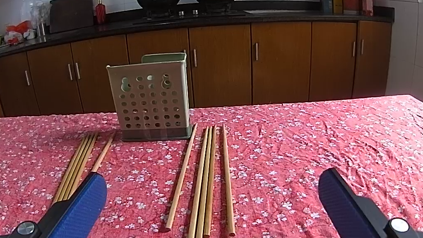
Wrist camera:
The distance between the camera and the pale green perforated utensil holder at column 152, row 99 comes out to 17.0 inches.
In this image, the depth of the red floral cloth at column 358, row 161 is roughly 14.0 inches.
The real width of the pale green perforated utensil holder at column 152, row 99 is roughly 5.3 inches.
